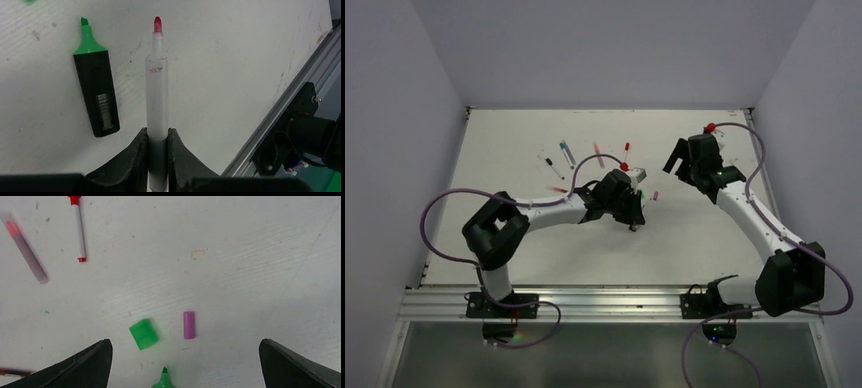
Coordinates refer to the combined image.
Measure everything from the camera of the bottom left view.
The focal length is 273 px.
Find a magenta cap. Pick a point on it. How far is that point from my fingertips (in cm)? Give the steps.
Where the fingertips would meet: at (185, 336), depth ≈ 14.9 cm
Magenta cap: at (189, 324), depth ≈ 30.2 cm
Ahead = object depth − fingertip depth = 30.2 − 14.9 = 15.3 cm
Right of the fingertips ≈ 0.3 cm
Down from the fingertips ≈ 0.5 cm
Distance = √(ahead² + right² + down²) = √(15.3² + 0.3² + 0.5²) = 15.3 cm
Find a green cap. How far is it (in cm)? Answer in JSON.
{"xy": [143, 334], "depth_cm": 31.7}
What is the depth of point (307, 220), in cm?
26.4
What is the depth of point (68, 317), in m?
0.362
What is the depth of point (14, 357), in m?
0.398
